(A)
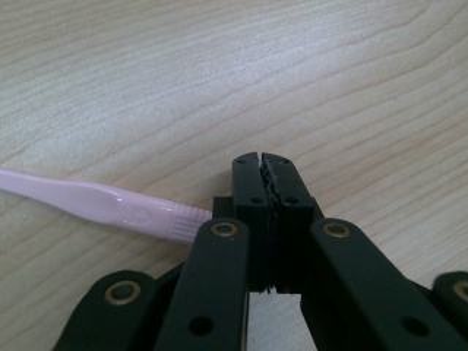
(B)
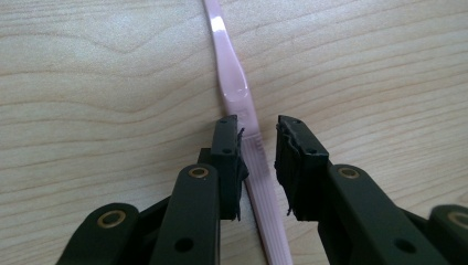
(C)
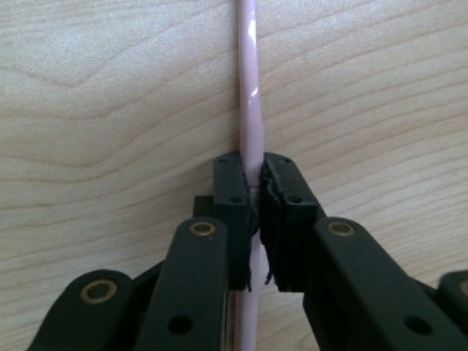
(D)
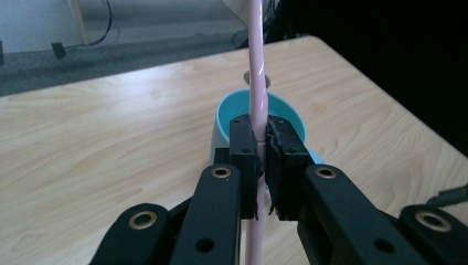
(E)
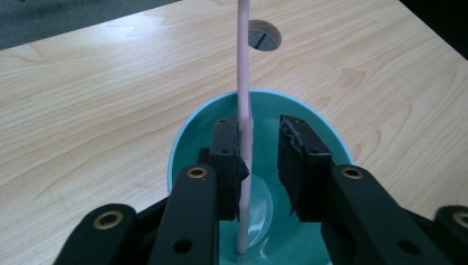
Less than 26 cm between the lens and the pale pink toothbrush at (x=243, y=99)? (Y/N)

Y

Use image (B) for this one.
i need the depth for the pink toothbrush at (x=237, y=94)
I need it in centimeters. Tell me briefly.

10.8 cm, roughly.

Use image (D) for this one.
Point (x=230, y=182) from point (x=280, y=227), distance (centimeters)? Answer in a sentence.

They're about 22.8 cm apart.

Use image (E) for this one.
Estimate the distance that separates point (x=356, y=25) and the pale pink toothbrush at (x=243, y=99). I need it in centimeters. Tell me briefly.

31.2 cm

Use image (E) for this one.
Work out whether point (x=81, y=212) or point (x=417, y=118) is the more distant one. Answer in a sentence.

That would be point (x=417, y=118).

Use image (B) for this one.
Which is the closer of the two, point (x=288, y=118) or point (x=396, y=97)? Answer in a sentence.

It looks like point (x=288, y=118) is nearer.

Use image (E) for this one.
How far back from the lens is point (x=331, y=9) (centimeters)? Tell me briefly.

Somewhere near 33.7 cm.

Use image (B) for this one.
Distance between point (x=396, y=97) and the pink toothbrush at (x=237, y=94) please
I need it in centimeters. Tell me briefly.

Around 8.6 cm.

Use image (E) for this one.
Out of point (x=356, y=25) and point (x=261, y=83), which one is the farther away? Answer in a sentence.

I think point (x=356, y=25).

